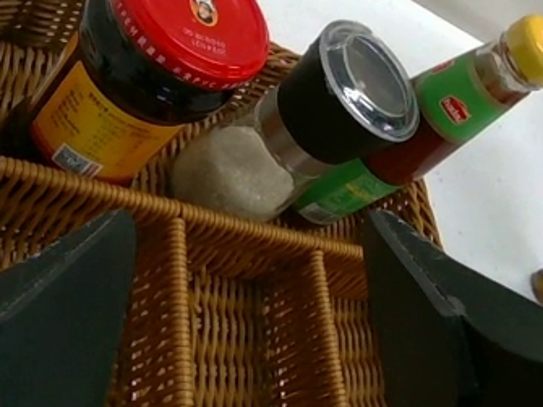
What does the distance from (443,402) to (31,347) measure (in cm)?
5.7

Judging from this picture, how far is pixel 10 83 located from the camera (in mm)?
318

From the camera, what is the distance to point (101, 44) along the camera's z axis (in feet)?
0.71

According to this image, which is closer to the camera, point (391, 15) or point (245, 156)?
point (245, 156)

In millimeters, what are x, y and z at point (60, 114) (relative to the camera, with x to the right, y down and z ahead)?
(-83, -35, 247)

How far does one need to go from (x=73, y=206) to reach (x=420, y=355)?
199 mm

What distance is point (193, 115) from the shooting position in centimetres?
23.8

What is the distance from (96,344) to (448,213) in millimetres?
462

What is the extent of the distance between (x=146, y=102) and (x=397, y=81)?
12.9 centimetres

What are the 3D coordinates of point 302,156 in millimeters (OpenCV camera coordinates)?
(14, -22, 295)

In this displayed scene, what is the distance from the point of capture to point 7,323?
0.08 meters

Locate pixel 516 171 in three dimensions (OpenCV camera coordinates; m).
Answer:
(0.260, -0.035, 0.671)

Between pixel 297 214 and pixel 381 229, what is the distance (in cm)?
27.4

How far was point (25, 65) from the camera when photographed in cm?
32.6

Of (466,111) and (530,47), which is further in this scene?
(466,111)

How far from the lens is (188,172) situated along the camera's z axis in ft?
1.10

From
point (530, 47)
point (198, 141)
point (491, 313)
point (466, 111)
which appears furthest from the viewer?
point (198, 141)

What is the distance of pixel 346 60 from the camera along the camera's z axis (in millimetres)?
276

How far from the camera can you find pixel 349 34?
0.933 ft

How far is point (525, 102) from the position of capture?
77.8 centimetres

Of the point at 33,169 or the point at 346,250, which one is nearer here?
the point at 33,169

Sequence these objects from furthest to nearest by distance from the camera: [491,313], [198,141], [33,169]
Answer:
[198,141] > [33,169] > [491,313]

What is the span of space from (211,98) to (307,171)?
0.09 metres
